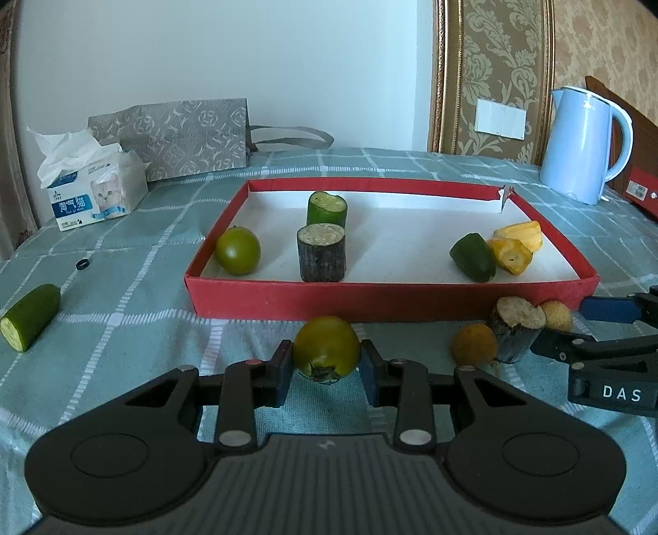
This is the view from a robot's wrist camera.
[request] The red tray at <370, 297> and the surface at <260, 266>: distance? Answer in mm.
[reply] around 101 mm
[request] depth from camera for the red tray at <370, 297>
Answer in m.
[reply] around 0.181 m
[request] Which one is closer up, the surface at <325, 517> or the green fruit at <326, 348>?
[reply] the surface at <325, 517>
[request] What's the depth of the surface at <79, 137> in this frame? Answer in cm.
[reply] around 27.5 cm
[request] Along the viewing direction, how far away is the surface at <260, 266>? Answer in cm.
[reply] around 24.1 cm
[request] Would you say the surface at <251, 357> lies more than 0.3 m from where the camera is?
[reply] no
